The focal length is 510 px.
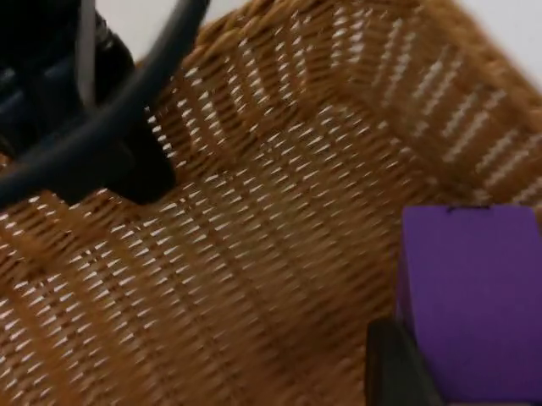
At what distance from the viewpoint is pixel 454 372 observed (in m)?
0.101

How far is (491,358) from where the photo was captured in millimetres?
103

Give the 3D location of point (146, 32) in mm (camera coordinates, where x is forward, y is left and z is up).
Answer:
(373, 89, 133)

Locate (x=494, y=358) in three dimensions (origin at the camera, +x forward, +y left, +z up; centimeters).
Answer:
(10.3, -4.4, -2.8)

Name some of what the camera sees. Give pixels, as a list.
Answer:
- block (470, 299)

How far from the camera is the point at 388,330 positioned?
0.108 meters

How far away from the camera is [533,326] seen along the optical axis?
4.15 inches

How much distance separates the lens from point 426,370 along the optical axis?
0.092m

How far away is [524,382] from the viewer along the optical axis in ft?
0.332

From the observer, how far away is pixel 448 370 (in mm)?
101

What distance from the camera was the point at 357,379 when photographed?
0.785 ft
